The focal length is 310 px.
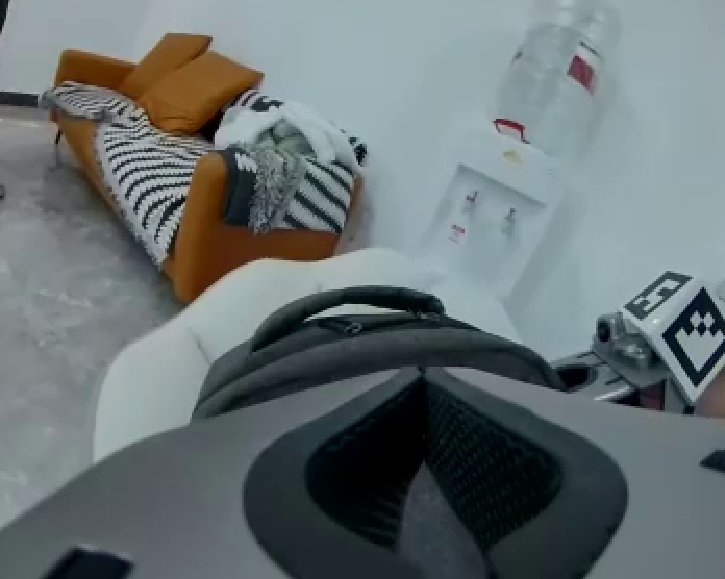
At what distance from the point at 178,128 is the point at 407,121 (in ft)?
3.043

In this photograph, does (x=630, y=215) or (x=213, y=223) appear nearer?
(x=213, y=223)

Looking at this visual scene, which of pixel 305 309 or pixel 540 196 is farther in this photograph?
pixel 540 196

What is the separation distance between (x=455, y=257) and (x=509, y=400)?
0.746m

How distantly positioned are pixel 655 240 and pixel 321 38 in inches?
58.98

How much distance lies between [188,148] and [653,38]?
1.672 metres

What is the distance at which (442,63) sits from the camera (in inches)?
34.74

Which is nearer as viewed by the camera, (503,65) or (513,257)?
(513,257)

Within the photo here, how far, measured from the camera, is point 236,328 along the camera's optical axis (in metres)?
0.510

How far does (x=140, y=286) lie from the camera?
93.6 cm

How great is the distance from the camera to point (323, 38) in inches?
41.36

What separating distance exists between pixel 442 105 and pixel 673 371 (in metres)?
1.055

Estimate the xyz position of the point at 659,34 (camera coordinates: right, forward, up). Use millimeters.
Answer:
(941, 511, 779)

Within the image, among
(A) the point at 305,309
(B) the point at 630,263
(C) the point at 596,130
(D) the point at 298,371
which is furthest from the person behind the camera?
(B) the point at 630,263

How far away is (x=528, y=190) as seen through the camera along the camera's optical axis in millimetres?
639

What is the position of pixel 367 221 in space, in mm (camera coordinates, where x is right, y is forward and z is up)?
(17, 1204, 261)

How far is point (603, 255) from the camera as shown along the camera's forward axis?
0.846 m

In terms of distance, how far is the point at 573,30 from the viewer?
1.584ft

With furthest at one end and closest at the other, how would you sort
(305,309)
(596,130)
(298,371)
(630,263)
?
1. (630,263)
2. (596,130)
3. (305,309)
4. (298,371)

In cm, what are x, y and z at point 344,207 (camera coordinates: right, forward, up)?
(-6.3, 101.9, 26.9)

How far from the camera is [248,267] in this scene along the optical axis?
557 millimetres

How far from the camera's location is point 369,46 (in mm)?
979

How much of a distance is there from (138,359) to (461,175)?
728 mm
